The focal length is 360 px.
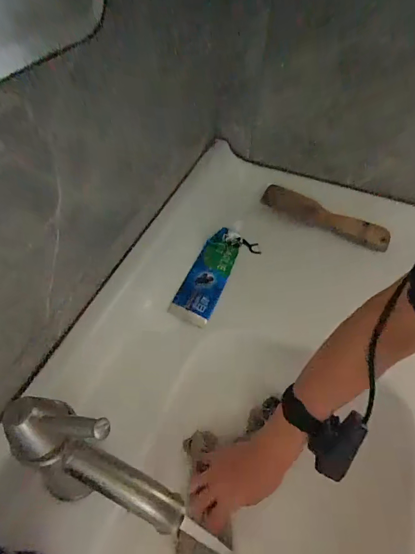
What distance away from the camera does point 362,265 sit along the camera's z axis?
0.703 metres

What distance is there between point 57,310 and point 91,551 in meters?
0.367

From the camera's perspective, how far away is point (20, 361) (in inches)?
13.56

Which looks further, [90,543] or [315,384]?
[90,543]

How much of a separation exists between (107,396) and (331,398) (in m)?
0.335

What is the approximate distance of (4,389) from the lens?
1.085 ft

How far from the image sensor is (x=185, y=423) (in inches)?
23.11

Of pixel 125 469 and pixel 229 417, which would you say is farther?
pixel 229 417

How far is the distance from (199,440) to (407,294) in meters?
0.345

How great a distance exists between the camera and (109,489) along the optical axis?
11.13 inches

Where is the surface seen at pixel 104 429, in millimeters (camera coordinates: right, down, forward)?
(-65, 97, 227)

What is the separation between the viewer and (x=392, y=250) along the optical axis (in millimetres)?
682

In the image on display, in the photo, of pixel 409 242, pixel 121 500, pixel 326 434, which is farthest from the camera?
pixel 409 242

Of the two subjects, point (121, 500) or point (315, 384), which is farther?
point (315, 384)

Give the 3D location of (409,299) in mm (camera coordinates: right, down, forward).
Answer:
(166, 18, 295)

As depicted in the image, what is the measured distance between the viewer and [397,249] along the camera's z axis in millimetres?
680

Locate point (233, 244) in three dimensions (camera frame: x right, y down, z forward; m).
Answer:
(0.042, -0.054, 0.590)

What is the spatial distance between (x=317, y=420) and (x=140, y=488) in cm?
20.1

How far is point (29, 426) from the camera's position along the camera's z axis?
0.819ft

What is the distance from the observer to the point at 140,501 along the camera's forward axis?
0.284 m

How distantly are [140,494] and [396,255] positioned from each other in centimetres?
61.4

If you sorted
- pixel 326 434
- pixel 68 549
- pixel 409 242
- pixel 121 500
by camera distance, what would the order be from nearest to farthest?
pixel 121 500, pixel 326 434, pixel 68 549, pixel 409 242

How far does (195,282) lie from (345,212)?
13.33 inches
